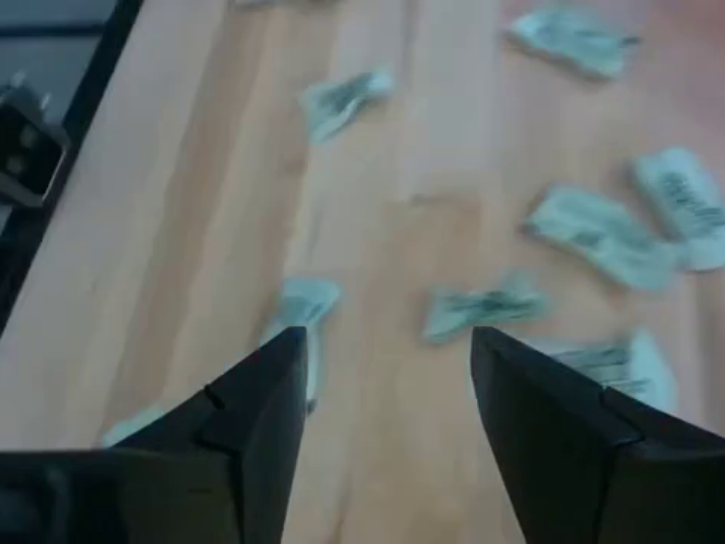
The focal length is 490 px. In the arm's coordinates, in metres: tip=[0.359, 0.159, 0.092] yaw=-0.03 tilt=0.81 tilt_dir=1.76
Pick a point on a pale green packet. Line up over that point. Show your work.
Pale green packet: pixel (724, 239)
Spot straight below the gripper: (433, 416)
Offset right in the picture: about 0.124 m
Offset up in the picture: about 0.067 m
Picture right, in the arm's axes = (cos(yaw), sin(yaw)) = (cos(-0.03), sin(-0.03)) = (1.000, -0.030)
Picture up, in the arm's axes = (-sin(yaw), cos(yaw)) = (0.030, 1.000)
Move = offset right * picture right + offset up * picture up = 0.124 * (1.000, -0.030) + 0.067 * (0.030, 1.000) = (0.126, 0.063) m
Goal = tip + move = (0.359, 0.159) + (0.126, 0.063) = (0.485, 0.222) m
Distance to move = sqrt(0.126^2 + 0.063^2) = 0.141 m
Lined up already (within 0.02 m)? 0.141 >= 0.02, so no
